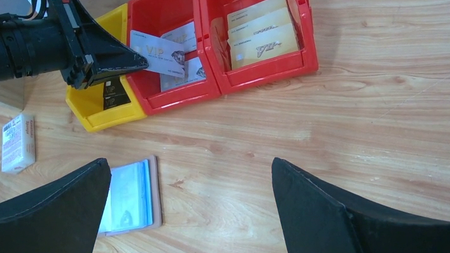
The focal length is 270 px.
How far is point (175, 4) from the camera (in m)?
0.428
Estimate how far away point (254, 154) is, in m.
0.348
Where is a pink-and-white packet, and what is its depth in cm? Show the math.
Position in the image: (19, 142)
Opposite edges: (18, 115), (18, 171)
Size in pixels = 171 - 115 = 56 px
True size: about 11.8 cm
Distance = focal length * true size / size in pixels = 270 * 11.8 / 56 = 56.9 cm
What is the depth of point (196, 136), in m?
0.395
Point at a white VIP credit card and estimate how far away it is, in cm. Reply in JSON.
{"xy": [155, 53], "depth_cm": 39.2}
